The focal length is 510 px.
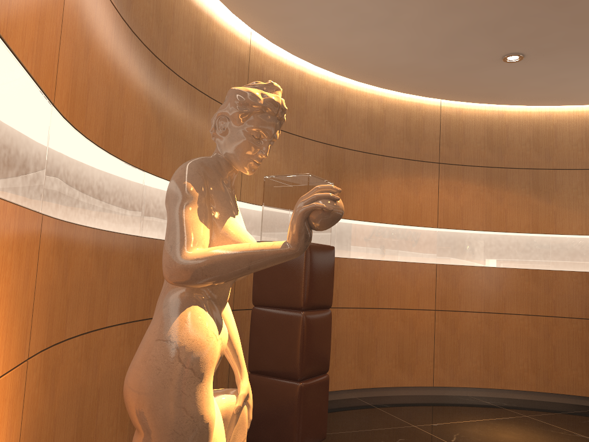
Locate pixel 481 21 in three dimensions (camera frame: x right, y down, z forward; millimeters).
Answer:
(1464, -1564, 4002)

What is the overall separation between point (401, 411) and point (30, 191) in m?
4.19

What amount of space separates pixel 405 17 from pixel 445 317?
10.7 feet

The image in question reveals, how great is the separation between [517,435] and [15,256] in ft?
13.9

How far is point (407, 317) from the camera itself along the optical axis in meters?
5.59

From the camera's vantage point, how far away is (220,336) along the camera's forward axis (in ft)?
4.24

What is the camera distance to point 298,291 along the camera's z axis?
361 centimetres

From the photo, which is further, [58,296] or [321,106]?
[321,106]

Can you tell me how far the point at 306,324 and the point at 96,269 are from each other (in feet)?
5.14

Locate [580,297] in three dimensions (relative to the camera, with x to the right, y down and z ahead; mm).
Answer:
(3157, 847, 5628)

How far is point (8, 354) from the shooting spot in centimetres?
157

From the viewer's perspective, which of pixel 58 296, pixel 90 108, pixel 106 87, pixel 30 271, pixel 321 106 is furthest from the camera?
pixel 321 106

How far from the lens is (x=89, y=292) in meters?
2.51

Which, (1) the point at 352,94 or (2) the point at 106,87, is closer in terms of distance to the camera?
(2) the point at 106,87

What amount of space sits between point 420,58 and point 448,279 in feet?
8.01

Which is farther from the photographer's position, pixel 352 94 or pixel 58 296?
pixel 352 94

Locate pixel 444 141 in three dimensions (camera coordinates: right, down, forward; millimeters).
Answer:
(1725, -917, 5872)

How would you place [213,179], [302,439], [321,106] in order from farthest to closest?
[321,106] → [302,439] → [213,179]

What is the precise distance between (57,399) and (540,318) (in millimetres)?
5154

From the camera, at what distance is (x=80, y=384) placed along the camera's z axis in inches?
96.6

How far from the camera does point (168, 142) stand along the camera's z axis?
136 inches

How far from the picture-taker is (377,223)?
5536 mm

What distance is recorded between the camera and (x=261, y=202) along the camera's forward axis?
4581mm
